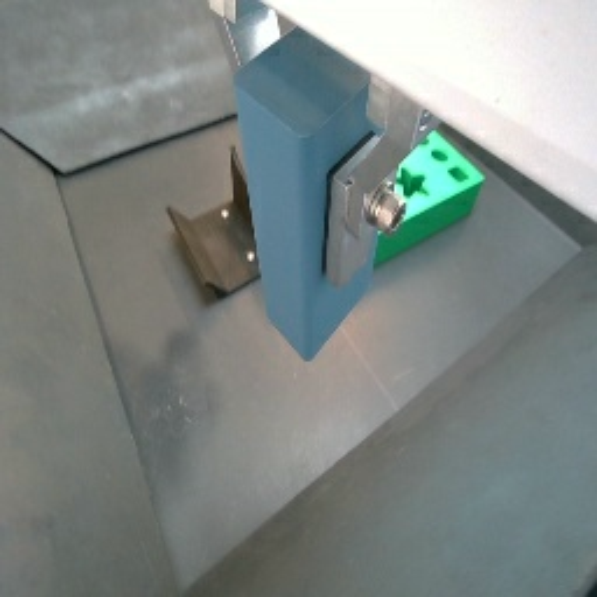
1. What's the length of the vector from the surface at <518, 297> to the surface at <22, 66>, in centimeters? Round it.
75cm.
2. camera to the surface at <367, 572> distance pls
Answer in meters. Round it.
0.23m.
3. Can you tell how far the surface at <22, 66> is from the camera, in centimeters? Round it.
54cm.
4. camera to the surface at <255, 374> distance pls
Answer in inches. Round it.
16in.
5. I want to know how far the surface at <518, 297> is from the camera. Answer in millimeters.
488mm.
